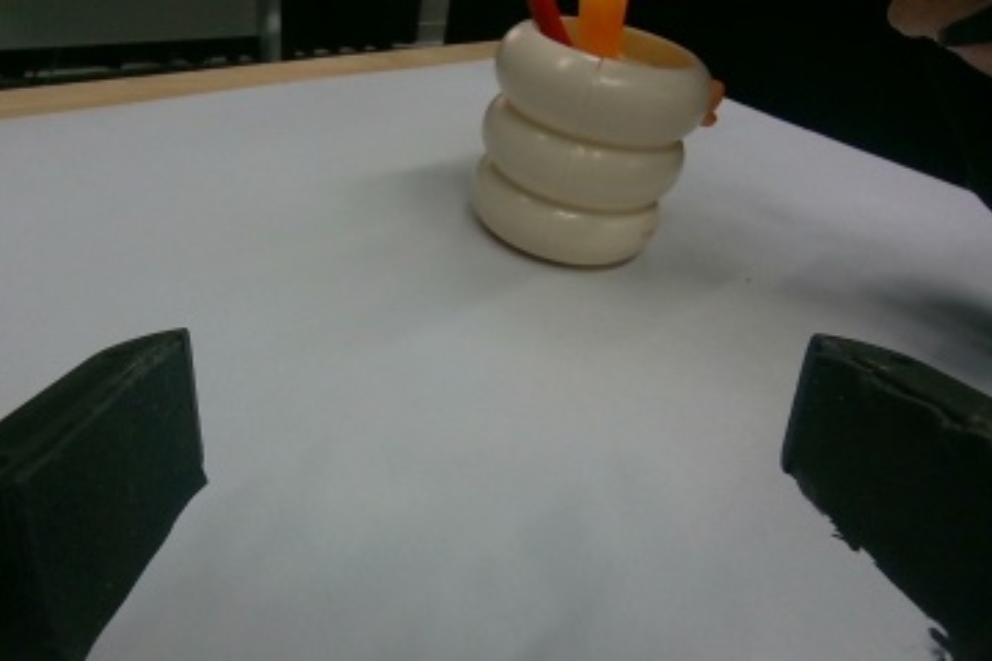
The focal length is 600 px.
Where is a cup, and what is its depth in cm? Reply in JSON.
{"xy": [591, 117], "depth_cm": 25.7}
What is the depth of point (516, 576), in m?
0.172
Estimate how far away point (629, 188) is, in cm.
27.7
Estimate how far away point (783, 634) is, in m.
0.171
